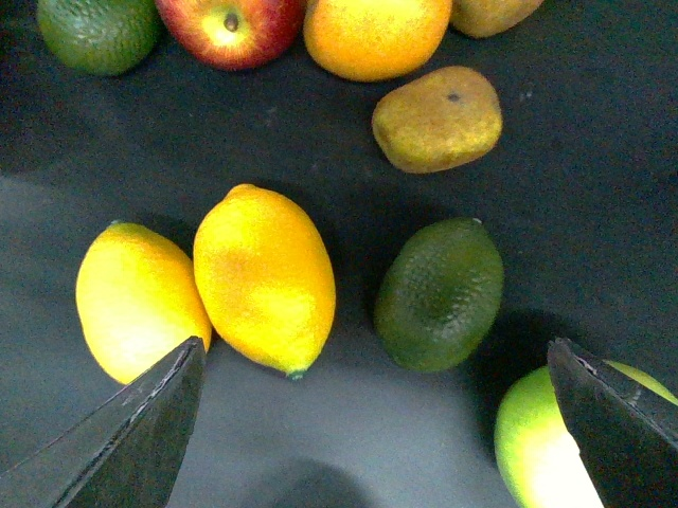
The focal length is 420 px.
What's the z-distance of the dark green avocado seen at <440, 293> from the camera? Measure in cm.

19

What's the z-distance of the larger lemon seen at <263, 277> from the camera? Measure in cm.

19

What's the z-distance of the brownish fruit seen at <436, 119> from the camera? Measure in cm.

22

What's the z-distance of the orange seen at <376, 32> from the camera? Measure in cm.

23

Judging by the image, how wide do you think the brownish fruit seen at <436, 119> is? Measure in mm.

68

